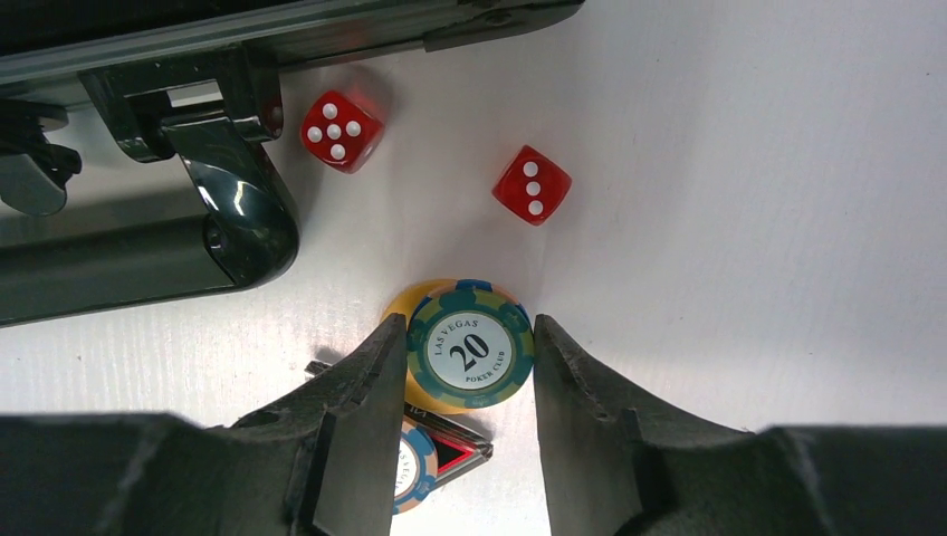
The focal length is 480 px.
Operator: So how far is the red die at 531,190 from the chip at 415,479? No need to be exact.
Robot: ~4 inches
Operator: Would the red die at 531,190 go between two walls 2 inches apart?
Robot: Yes
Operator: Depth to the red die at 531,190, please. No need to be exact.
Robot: ~5 inches
